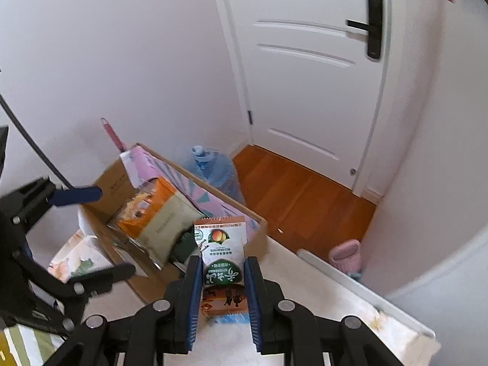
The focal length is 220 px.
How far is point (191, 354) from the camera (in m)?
0.265
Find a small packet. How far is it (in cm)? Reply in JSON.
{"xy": [222, 237], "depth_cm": 11.5}
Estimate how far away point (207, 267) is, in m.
0.111
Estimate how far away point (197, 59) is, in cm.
90.2
